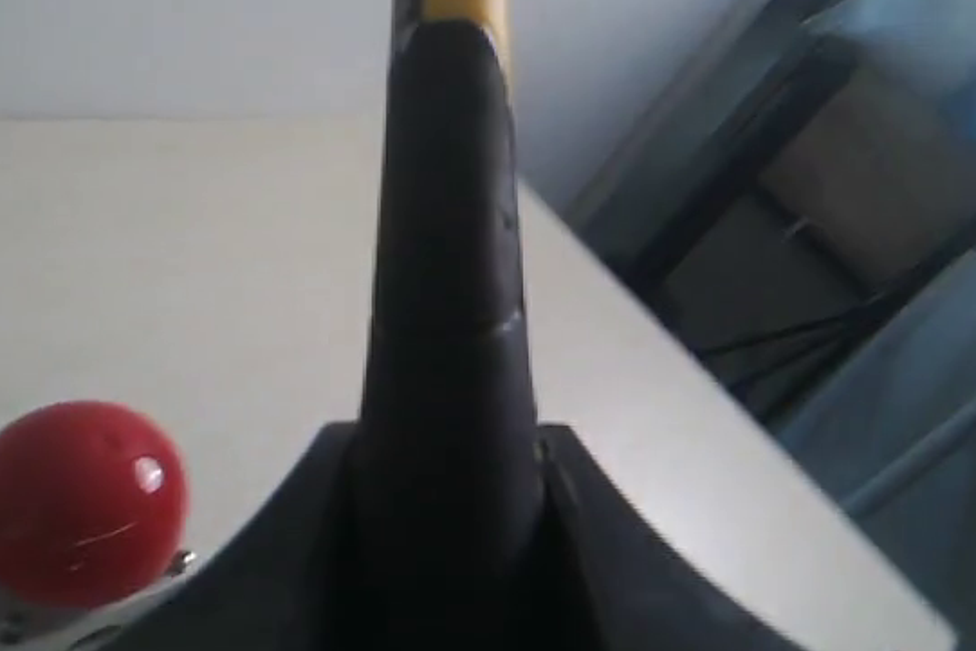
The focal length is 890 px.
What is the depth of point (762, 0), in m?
1.300
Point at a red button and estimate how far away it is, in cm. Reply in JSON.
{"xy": [71, 502], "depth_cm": 33.7}
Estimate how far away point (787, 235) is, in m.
3.770
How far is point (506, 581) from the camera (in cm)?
7.8
